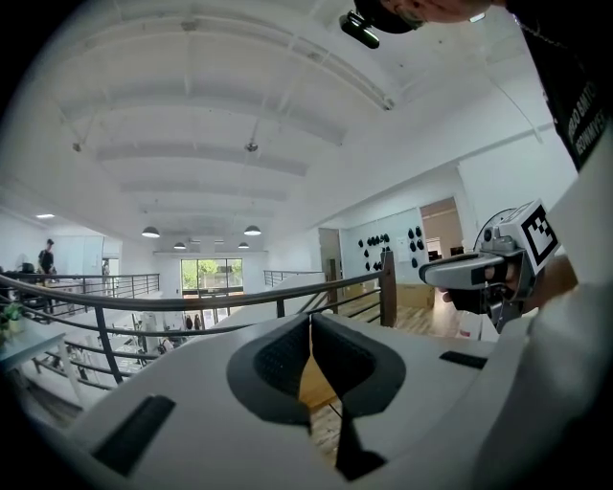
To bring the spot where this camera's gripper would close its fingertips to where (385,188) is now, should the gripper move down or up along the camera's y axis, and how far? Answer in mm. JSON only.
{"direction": "up", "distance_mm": 932}

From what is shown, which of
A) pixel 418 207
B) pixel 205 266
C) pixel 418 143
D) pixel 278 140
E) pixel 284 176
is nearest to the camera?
pixel 418 143

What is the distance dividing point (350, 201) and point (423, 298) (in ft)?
8.587

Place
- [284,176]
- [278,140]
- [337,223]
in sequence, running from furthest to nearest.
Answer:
[337,223], [284,176], [278,140]

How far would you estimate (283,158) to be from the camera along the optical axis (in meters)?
3.229

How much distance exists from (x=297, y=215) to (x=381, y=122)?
3144 millimetres

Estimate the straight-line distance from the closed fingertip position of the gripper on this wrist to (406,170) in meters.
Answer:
2.335

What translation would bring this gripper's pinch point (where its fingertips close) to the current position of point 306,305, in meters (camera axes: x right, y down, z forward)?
(-0.051, 1.119, 2.533)

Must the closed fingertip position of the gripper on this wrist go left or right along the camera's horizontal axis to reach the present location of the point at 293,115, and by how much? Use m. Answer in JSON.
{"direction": "left", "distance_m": 0.262}

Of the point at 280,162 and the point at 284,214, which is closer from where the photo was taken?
the point at 280,162

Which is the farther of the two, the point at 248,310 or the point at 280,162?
the point at 280,162

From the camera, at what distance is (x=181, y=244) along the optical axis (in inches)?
204.84

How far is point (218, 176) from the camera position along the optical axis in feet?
11.367

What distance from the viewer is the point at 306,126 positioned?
7.171 feet

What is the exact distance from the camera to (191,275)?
5975 mm

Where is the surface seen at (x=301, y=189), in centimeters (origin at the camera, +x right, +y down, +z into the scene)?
(-20.6, -163.1, 407.5)

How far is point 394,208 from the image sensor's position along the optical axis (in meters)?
3.290

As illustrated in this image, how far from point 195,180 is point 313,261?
423.8 centimetres

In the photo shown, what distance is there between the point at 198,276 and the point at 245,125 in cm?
675.2

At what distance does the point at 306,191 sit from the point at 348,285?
3084 millimetres

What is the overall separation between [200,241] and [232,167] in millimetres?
4177

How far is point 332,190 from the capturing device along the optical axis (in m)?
3.015

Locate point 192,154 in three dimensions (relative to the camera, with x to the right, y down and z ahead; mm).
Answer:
(-2539, -1991, 2384)

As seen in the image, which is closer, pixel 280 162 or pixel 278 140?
pixel 278 140

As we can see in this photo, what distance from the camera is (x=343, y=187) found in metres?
2.749

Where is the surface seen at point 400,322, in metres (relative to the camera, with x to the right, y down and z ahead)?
(1.636, 1.392, 2.126)

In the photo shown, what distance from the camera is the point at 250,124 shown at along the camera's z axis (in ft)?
6.919
